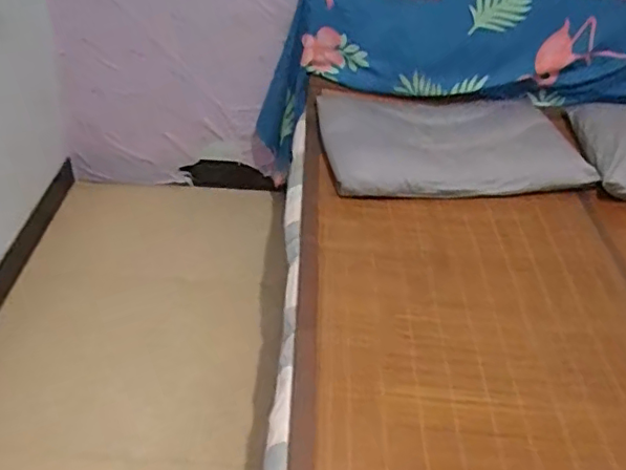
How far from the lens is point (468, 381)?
114.5 cm

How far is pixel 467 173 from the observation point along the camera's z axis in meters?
1.607

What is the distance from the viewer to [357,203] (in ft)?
5.123

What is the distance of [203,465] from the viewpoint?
4.686 feet

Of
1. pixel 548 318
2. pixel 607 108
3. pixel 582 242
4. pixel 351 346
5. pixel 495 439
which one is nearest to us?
pixel 495 439

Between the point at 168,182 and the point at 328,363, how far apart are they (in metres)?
1.463

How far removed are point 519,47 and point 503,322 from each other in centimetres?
93.5

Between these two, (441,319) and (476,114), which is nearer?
(441,319)

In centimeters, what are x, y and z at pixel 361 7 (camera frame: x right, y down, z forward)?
(14.0, -66.0, 175.0)

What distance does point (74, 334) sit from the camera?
72.07 inches

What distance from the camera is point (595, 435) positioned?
3.502 feet

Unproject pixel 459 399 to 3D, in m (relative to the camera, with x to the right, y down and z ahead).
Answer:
(0.270, 0.302, 1.108)

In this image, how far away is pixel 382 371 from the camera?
1.133m

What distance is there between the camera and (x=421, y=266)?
4.673ft

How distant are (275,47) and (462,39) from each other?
0.589 meters

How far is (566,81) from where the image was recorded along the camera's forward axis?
1.875 meters

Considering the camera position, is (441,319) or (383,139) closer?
(441,319)

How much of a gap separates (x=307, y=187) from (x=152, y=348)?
0.679 m

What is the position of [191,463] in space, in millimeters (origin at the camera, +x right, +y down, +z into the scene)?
(-289, 541, 1428)

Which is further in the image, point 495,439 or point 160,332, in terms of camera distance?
point 160,332

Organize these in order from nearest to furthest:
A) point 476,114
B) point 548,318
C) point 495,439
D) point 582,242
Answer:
point 495,439
point 548,318
point 582,242
point 476,114

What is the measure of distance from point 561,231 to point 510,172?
21.3 centimetres

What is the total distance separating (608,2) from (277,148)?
110.9 cm
